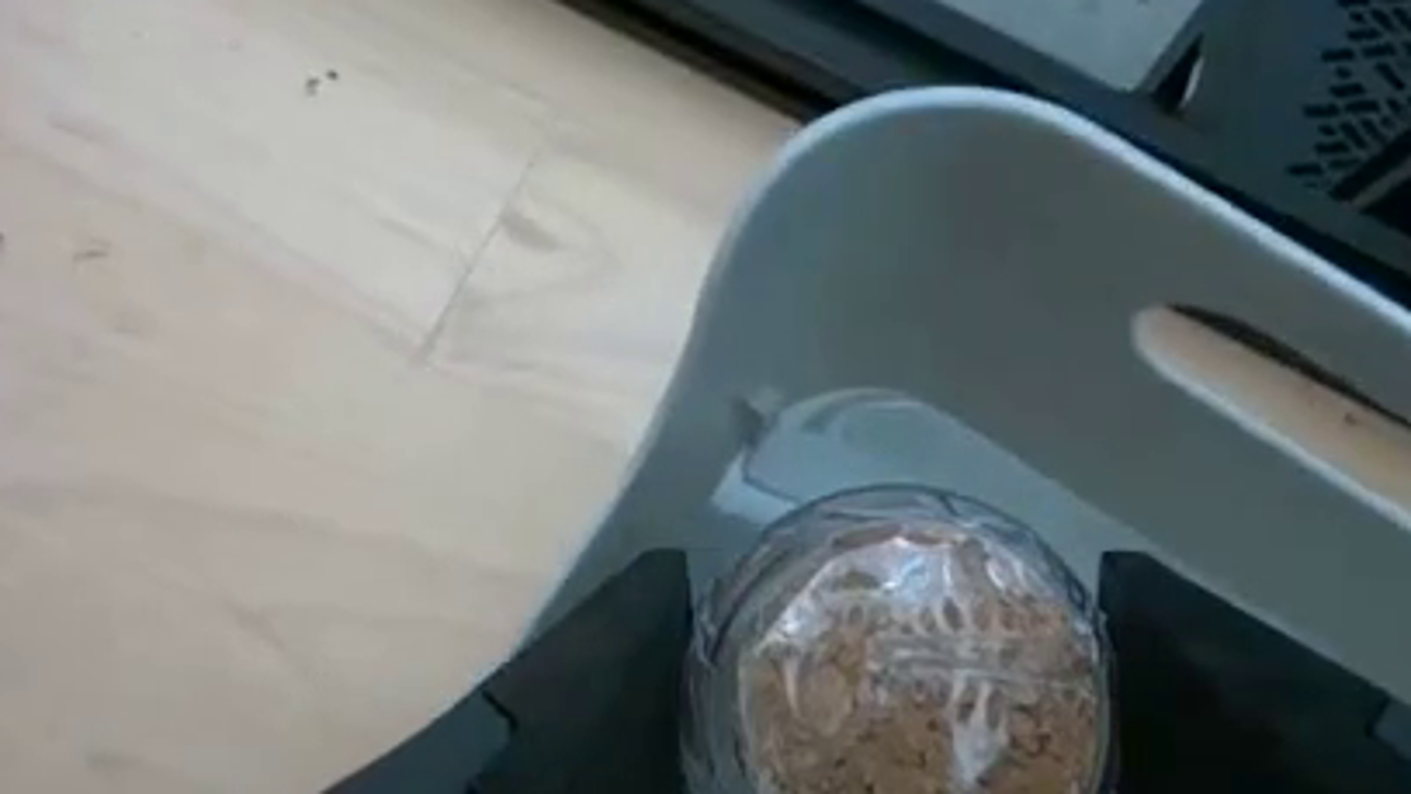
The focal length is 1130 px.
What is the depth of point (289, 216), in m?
0.181
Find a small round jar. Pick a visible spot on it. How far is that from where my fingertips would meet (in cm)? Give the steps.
Where the fingertips would meet: pixel (903, 594), depth: about 10.9 cm
Small round jar: pixel (899, 663), depth: about 8.8 cm
Ahead = object depth - fingertip depth = 8.8 - 10.9 = -2.1 cm
Right of the fingertips: about -0.2 cm
Down from the fingertips: about 0.2 cm
Straight-line distance = sqrt(ahead^2 + right^2 + down^2) = sqrt((-2.1)^2 + (-0.2)^2 + 0.2^2) = 2.1 cm
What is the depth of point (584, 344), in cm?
18.0
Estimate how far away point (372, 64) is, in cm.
18.7
